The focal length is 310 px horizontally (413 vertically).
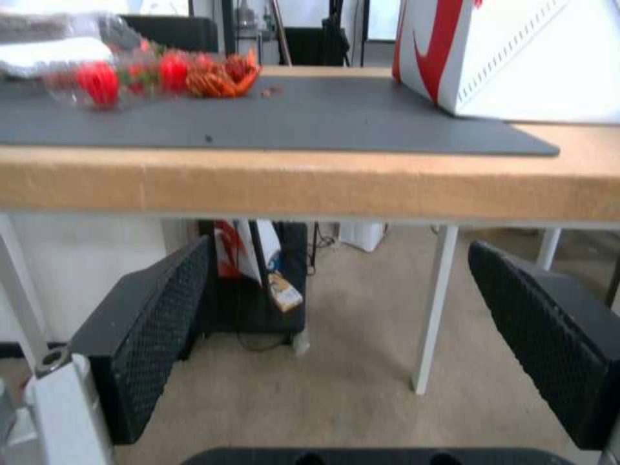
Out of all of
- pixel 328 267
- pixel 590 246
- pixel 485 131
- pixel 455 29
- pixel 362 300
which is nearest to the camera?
pixel 485 131

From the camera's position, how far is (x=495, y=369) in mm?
1124

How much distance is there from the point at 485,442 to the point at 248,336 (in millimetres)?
835

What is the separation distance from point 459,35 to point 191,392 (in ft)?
3.512

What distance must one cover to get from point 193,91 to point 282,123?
0.155m

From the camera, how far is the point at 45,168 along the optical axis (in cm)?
18.9

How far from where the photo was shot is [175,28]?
67.0 cm

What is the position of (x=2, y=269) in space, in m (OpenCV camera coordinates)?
(-0.900, 0.077, 0.905)

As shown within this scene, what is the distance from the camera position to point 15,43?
345 millimetres

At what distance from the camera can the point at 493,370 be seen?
1119 millimetres

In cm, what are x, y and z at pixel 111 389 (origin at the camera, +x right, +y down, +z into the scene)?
(-4.6, 2.7, 7.2)

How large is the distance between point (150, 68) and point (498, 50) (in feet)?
1.096

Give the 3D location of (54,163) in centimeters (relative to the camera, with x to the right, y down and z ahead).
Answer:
(-15.7, -3.2, 18.9)

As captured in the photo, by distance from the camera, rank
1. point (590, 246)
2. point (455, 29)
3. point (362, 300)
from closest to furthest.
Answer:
point (455, 29)
point (362, 300)
point (590, 246)

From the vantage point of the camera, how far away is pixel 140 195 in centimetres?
18.9

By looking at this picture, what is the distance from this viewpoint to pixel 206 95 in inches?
14.18

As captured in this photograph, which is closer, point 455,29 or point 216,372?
point 455,29

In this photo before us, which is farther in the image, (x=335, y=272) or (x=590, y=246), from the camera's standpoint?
(x=590, y=246)

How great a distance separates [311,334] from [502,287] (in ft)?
3.858

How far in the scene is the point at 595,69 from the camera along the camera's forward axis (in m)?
0.265

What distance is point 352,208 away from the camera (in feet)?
0.613

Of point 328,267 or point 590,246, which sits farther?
point 590,246

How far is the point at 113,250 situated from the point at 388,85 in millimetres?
937
